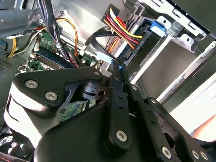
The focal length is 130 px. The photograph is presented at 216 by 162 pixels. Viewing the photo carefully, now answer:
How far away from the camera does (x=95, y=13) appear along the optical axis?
11.18 inches

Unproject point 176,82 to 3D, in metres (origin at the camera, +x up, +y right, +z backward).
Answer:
(-0.003, 0.087, -0.169)

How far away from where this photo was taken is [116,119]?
71 mm

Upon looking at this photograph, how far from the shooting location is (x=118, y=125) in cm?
6.8

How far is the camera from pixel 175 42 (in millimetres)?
194

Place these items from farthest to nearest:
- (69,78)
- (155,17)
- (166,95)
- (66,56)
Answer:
(66,56) → (166,95) → (155,17) → (69,78)

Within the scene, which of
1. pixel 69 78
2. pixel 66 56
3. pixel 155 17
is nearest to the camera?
pixel 69 78

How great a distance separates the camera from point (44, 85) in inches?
2.95

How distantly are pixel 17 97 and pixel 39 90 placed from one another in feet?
0.035

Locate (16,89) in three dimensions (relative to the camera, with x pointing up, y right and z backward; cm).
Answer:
(-0.5, -4.5, -6.5)

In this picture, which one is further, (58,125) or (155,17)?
(155,17)

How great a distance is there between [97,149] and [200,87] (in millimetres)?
396

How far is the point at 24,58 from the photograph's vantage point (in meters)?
0.330

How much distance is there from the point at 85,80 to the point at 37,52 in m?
0.240

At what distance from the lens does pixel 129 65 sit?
0.576 ft

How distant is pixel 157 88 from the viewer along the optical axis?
23.4cm

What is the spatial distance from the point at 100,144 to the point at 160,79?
0.670ft

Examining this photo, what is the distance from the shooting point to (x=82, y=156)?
0.054 metres

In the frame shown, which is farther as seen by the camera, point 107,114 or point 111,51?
point 111,51

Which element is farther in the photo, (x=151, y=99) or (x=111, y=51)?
(x=111, y=51)

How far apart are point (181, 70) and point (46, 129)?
19.4cm

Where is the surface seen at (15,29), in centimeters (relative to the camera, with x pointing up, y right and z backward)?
(7.8, -14.0, -20.2)

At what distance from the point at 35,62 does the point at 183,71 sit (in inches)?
12.39
